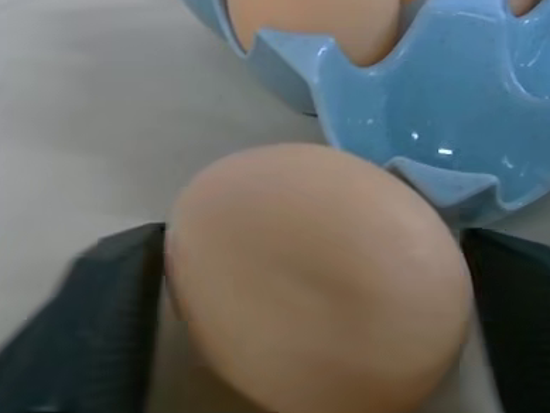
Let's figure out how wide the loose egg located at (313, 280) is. 4.7cm
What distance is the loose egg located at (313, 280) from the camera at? 7.5cm
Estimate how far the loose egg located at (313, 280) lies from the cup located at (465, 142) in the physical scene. 6.0cm
